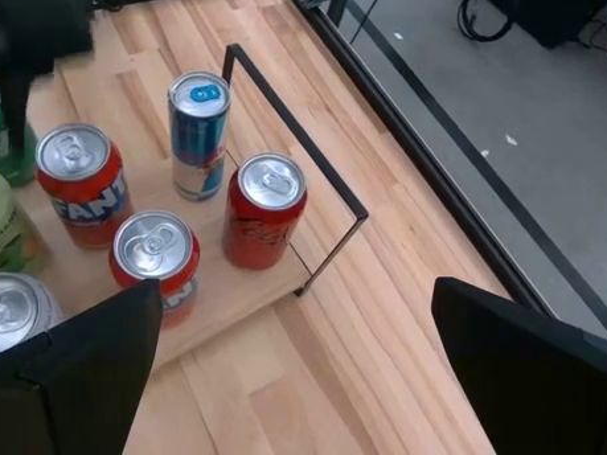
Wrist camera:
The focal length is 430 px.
[request] Before I pick it up, is the red can seen at (267, 192) wider than 3 cm?
[reply] yes
[request] Ignore everything else; how wide is the slim blue can seen at (200, 93) (centimetres)? Roughly is fine.
[reply] 5 cm
[request] Which is further into the scene, the silver-topped can seen at (5, 308) or the slim blue can seen at (200, 93)?
[reply] the slim blue can
